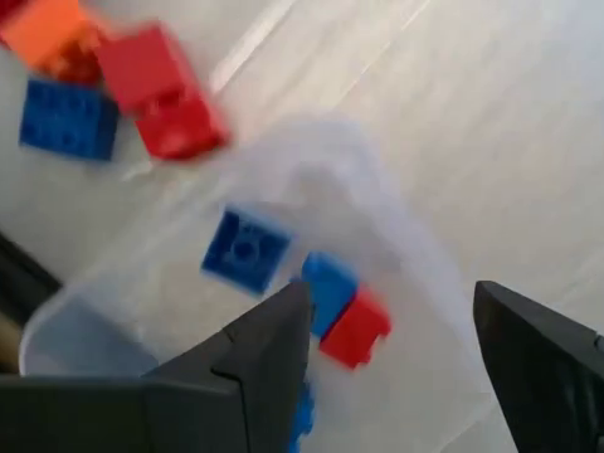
Hit the small blue block at (69, 118) sideways toward the nearest side edge of the frame. Which way is that, left or right? left
A cursor meant for the small blue block at (69, 118) was placed on the blue brick at (330, 277) by mistake. Which direction, as seen in this photo, corrects it: left or right? left
Reading across the image the way English is read, which one comes later, the blue brick at (330, 277) or the orange block at (53, 33)? the blue brick
In a NumPy image array indexed as img[row, col] with row 0 at the top, is the row index of the blue brick at (330, 277) larger than that of the orange block at (53, 33)? yes
Suppose the image is cut down the middle and the two halves trade places. Would the orange block at (53, 33) then sit in the left-hand half? no
